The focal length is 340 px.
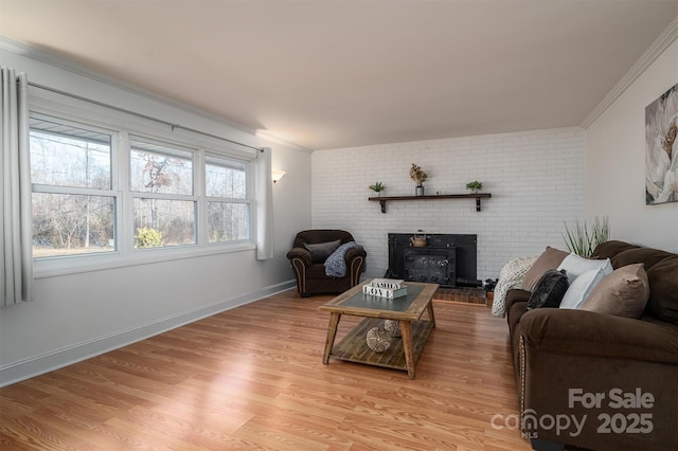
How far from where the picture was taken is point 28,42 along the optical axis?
2385 millimetres

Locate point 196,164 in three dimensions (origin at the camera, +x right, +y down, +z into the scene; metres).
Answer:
(-1.71, -0.73, 4.07)

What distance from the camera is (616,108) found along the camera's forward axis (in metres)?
3.46

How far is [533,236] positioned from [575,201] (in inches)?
28.3

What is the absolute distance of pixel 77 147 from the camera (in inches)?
115

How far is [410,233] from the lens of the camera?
566 centimetres

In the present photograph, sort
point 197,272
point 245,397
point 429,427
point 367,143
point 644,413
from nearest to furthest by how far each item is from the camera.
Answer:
point 644,413, point 429,427, point 245,397, point 197,272, point 367,143

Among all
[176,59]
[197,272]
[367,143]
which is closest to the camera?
[176,59]

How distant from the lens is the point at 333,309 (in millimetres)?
2627

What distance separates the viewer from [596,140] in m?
4.12

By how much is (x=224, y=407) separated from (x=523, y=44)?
3.19 metres

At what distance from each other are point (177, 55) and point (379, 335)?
2.70 m

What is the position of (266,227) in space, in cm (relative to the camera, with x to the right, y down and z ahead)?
(-102, 2, 479)

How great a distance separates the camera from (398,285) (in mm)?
3070

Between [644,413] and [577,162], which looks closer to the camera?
[644,413]

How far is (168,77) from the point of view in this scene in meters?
2.99

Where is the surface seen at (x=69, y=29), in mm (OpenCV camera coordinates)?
(-1761, -1284, 2217)

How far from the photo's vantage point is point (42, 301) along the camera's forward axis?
2.57 metres

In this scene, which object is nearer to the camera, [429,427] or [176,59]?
[429,427]

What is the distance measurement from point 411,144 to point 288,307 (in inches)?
129

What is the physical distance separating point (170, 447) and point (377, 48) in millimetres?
2777

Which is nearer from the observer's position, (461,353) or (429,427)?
(429,427)

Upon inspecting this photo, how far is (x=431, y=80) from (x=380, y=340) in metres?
2.33
